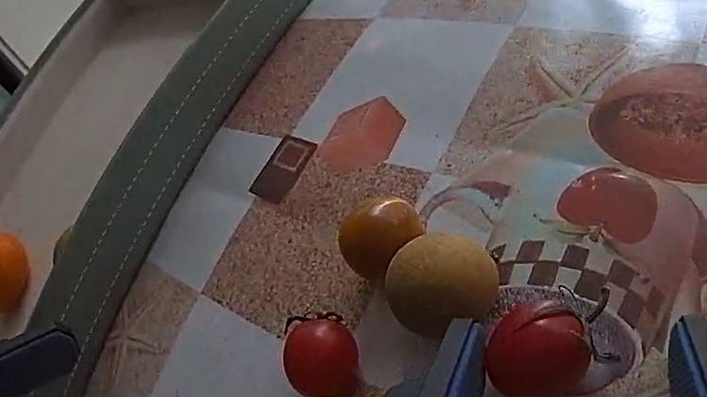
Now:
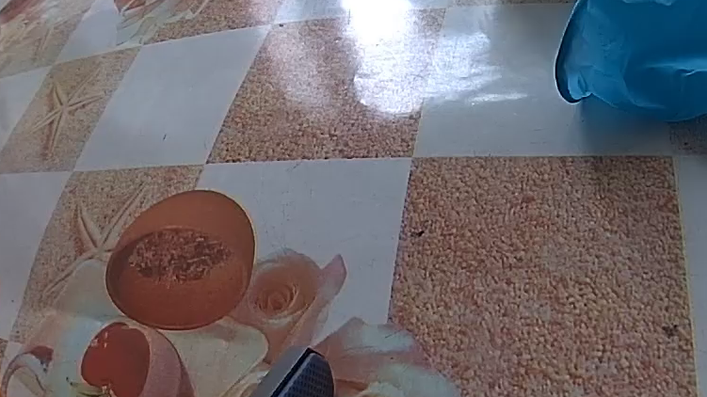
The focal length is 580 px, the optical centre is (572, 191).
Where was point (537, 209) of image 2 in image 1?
out of view
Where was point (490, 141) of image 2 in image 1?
out of view
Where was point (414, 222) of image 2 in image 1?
out of view
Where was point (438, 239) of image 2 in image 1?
out of view
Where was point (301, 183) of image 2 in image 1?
out of view
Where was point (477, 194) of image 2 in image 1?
out of view
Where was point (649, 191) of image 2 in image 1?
out of view
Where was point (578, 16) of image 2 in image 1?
out of view
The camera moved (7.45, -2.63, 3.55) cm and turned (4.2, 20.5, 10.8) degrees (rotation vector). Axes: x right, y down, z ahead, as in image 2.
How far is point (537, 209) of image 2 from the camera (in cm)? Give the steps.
Match in image 1: out of view, so can't triangulate
Depth by eye ≈ 13.6 cm
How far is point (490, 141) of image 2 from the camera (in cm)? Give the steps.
Match in image 1: out of view, so can't triangulate
Depth by eye ≈ 14.8 cm
